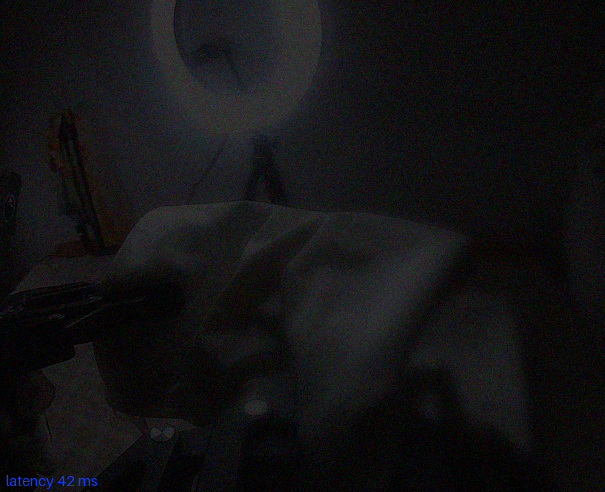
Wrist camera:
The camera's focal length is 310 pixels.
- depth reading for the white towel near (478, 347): 9.3 in.
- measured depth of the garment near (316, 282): 4.6 in.
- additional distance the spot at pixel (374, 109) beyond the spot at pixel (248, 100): 3.1 in.
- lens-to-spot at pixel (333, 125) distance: 17.2 in.
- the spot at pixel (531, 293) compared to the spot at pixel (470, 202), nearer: The spot at pixel (531, 293).
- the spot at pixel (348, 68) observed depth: 14.9 in.
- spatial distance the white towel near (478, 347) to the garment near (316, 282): 8.3 in.
